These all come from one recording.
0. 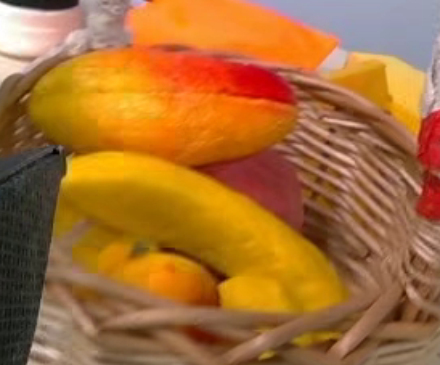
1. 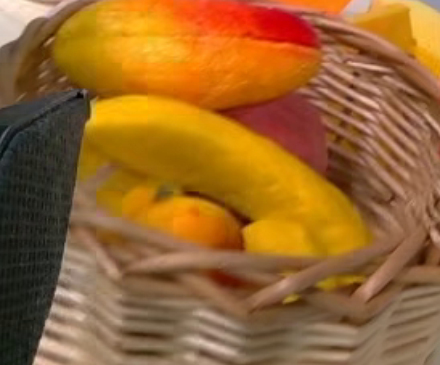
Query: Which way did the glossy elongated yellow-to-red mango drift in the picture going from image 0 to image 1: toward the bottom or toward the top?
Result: toward the top
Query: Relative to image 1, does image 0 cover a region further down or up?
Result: up
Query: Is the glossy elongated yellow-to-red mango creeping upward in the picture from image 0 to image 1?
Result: yes
